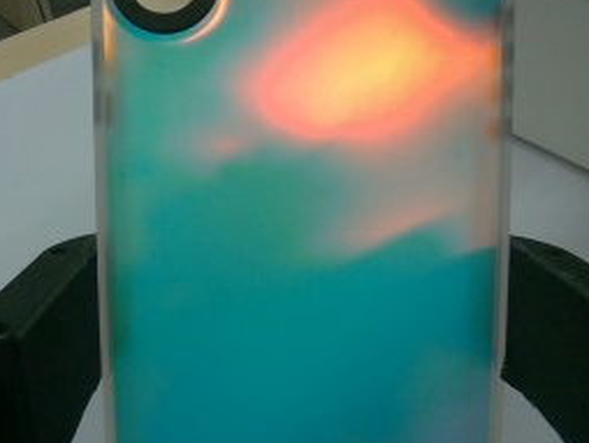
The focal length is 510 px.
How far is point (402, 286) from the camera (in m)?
0.076
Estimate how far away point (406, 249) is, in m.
0.075
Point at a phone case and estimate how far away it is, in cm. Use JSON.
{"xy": [300, 161], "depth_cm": 7.4}
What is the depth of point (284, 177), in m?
0.075
